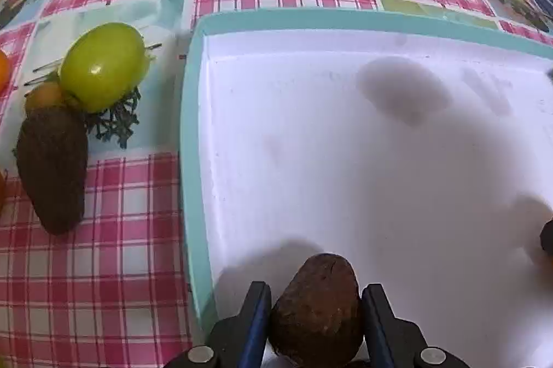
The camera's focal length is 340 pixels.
- Is a leftward move in the image the correct choice for getting from the dark brown fruit near <316, 328> to the green fruit near <107, 61>?
= yes
- Claim one: the dark brown fruit near <316, 328> sits left of the green fruit near <107, 61>. Claim two: the dark brown fruit near <316, 328> sits right of the green fruit near <107, 61>. Which claim is false, the first claim or the second claim?
= the first claim
